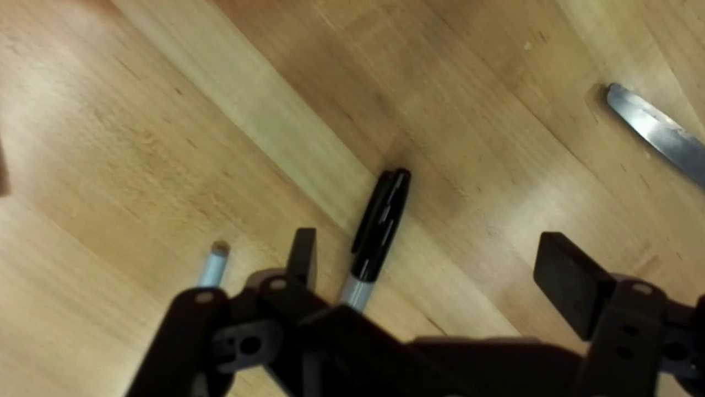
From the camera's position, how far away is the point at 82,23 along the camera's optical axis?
145mm

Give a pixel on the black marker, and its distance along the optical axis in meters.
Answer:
[379, 226], 0.170 meters

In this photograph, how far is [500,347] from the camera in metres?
0.092

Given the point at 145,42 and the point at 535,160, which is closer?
the point at 145,42

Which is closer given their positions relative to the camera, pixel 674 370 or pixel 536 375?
pixel 536 375

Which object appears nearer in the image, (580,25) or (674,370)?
(674,370)

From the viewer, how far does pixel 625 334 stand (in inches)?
3.46

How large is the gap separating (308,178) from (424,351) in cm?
10.1

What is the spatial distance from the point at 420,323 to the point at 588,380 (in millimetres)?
129

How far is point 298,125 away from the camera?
0.166 meters

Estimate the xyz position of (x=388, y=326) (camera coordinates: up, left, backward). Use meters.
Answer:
(-0.061, -0.017, -0.195)

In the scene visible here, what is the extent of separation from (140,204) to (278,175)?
0.056 meters

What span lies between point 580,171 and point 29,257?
0.789 feet

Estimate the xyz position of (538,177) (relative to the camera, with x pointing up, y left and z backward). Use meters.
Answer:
(0.010, -0.086, -0.188)

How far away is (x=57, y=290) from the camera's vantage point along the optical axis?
0.544 ft

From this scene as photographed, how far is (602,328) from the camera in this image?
90mm

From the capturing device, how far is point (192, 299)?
0.103 meters

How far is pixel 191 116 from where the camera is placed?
159 millimetres
